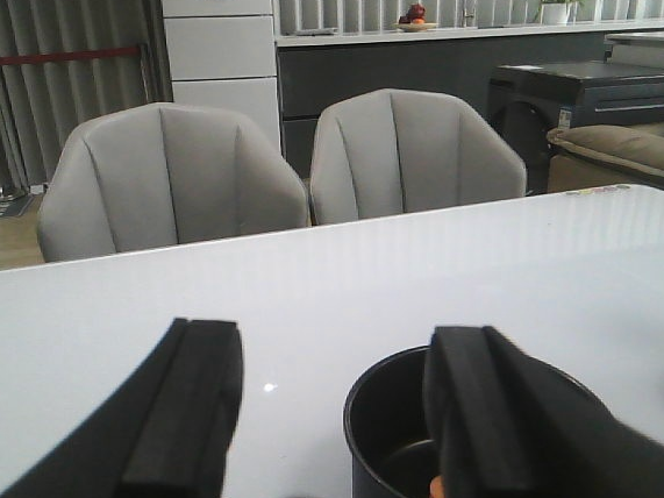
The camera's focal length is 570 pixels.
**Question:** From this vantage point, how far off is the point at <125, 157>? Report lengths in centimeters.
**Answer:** Approximately 109 centimeters

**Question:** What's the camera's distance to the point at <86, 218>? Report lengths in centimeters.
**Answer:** Approximately 103 centimeters

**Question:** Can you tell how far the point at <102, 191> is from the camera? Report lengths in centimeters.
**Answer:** Approximately 107 centimeters

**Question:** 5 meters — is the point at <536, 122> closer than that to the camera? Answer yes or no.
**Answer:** Yes

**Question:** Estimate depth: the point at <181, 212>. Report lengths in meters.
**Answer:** Approximately 1.16 meters

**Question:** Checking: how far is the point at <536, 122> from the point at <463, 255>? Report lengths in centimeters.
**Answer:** Approximately 152 centimeters

